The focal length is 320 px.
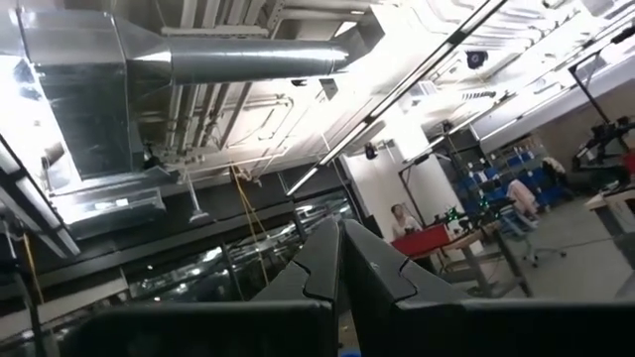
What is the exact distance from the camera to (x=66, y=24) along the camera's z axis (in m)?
1.744

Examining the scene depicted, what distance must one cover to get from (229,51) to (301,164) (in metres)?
3.453

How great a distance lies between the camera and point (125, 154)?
2.724 metres

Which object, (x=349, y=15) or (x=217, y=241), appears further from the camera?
(x=217, y=241)

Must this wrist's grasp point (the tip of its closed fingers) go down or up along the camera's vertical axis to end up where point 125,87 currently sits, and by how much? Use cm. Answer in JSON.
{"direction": "up", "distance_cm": 56.2}

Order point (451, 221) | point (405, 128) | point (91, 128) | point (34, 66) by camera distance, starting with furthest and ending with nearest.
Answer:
point (405, 128) → point (451, 221) → point (91, 128) → point (34, 66)

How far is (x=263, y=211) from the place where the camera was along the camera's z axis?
518.5 cm

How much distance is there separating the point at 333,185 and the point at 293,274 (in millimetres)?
5455

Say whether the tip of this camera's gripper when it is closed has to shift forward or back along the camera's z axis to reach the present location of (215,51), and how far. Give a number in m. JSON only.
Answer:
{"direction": "forward", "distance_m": 2.026}

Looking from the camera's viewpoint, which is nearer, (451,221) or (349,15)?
(349,15)

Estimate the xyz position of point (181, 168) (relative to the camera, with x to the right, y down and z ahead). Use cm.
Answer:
(-156.6, -8.7, 375.9)

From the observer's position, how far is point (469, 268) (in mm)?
3315

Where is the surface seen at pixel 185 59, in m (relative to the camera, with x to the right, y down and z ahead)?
(-0.823, -0.728, 2.030)

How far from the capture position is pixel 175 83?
6.952 feet

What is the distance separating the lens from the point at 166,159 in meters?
3.646

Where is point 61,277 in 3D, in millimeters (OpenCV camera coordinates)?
(-3177, 1271, 3997)

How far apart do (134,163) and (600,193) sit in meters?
3.865

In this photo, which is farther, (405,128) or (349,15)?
(405,128)

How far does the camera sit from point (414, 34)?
281.6 cm

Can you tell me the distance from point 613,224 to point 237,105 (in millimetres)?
3359

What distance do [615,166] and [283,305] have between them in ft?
11.312

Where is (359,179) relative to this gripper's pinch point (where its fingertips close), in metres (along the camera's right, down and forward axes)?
(0.701, 0.053, 5.140)

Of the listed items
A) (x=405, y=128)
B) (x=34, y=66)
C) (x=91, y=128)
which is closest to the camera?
(x=34, y=66)

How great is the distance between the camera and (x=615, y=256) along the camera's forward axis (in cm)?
347.7

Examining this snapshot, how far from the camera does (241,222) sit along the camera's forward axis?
5.015m

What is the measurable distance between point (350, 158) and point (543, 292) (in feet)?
10.199

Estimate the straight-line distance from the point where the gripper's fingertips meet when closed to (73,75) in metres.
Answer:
2.185
